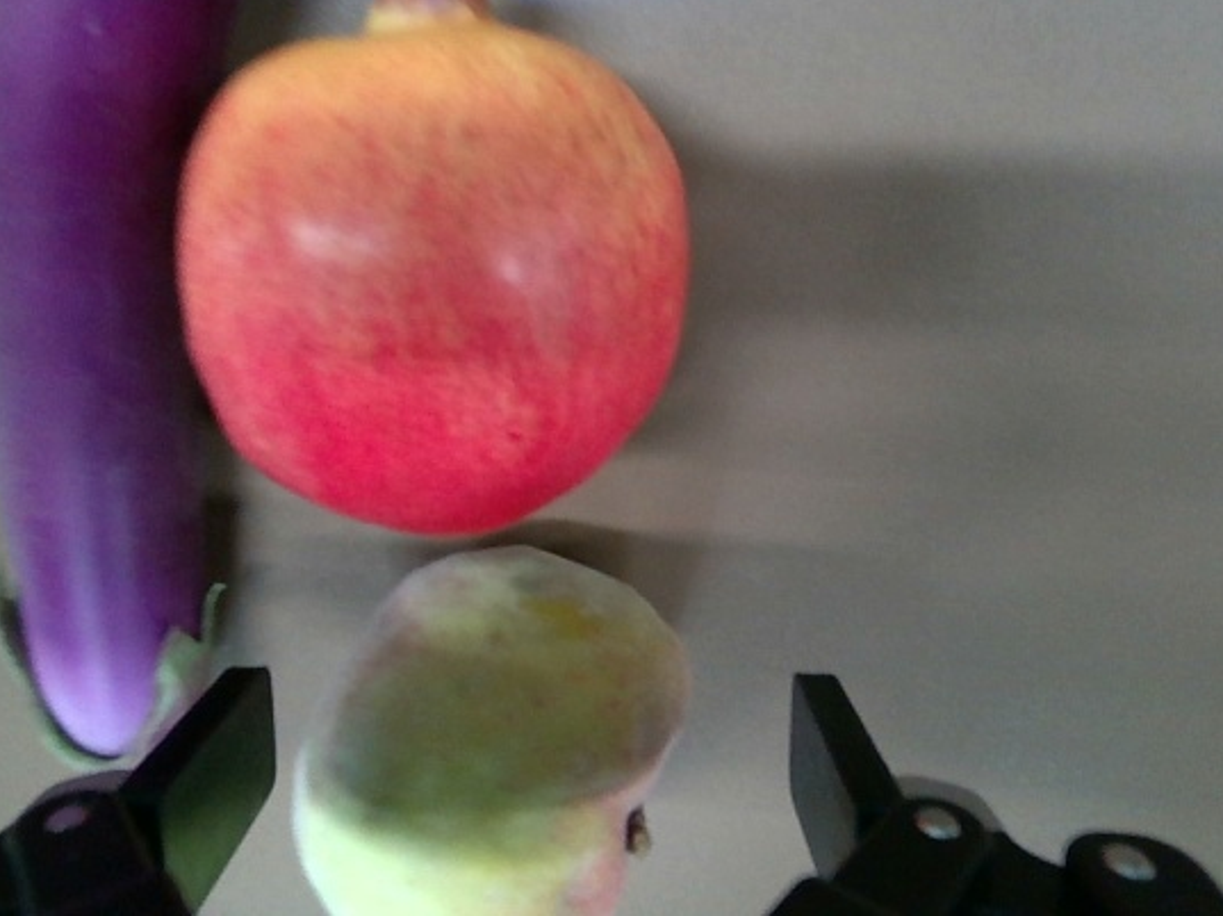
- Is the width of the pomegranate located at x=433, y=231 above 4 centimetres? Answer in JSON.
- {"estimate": true}
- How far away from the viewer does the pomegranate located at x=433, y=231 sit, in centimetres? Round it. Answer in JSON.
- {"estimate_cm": 10}
